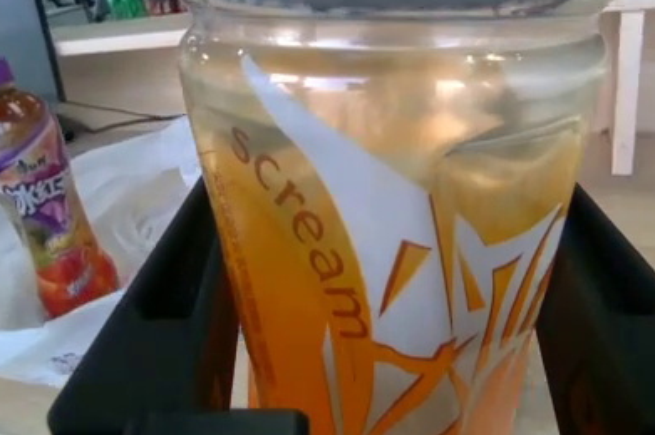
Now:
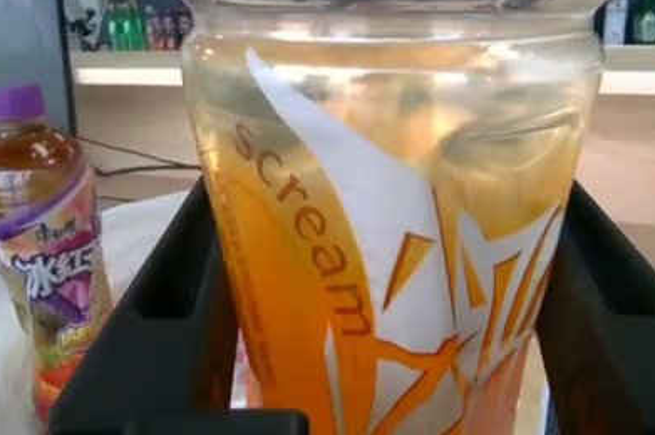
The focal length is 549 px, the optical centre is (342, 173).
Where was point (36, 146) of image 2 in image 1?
[10, 105]
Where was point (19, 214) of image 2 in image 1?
[3, 155]
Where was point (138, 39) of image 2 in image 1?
[136, 6]
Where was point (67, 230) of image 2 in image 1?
[40, 164]
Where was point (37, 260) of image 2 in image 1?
[21, 187]
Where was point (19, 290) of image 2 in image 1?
[13, 212]
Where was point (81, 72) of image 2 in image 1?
[61, 45]
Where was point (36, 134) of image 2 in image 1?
[8, 96]
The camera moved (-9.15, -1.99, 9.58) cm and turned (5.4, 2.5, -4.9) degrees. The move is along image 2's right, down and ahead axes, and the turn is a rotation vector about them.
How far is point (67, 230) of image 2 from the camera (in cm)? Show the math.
Match in image 1: (40, 164)
Lens distortion: small
With the camera's turn undone = (40, 164) rotated by (-5.4, -2.5, 4.9) degrees = (8, 189)
Shift in x = 8 − 67 = -59 px
Pixels from centre = 8 − 342 = -334 px
Depth = (focal length × move right − pixels from centre × move ahead) / shift = (549 × (-9.15) − (-334) × 9.58) / (-59) = (-5023.35 − (-3199.72)) / (-59) = -1823.63 / (-59) = 30.9 cm
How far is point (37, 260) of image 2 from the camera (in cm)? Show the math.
Match in image 1: (21, 187)
Lens distortion: small
With the camera's turn undone = (21, 187) rotated by (-5.4, -2.5, 4.9) degrees = (-16, 211)
Shift in x = -16 − 37 = -53 px
Pixels from centre = -16 − 342 = -358 px
Depth = (focal length × move right − pixels from centre × move ahead) / shift = (549 × (-9.15) − (-358) × 9.58) / (-53) = (-5023.35 − (-3429.64)) / (-53) = -1593.71 / (-53) = 30.1 cm
